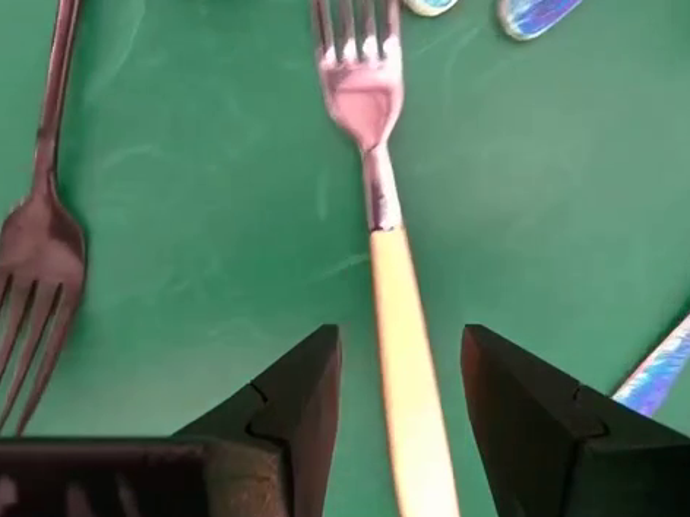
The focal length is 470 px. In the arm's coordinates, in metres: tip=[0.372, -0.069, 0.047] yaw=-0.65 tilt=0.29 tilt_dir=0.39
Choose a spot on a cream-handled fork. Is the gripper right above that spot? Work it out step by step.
Cream-handled fork: at (383, 250)
Where the gripper would land: (357, 303)
Error right in the picture ≈ 0.007 m
Error up in the picture ≈ 0.018 m
Picture right, in the arm's axes = (cos(yaw), sin(yaw)) = (cos(-0.65), sin(-0.65)) = (0.796, -0.605)
Picture up, in the arm's axes = (-sin(yaw), cos(yaw)) = (0.605, 0.796)
Move = error right * picture right + error up * picture up = 0.007 * (0.796, -0.605) + 0.018 * (0.605, 0.796) = (0.016, 0.010) m
Goal = tip + move = (0.372, -0.069) + (0.016, 0.010) = (0.388, -0.059) m
Distance to move = sqrt(0.016^2 + 0.010^2) = 0.019 m
Lined up (within 0.02 m)? 0.019 < 0.02, so yes
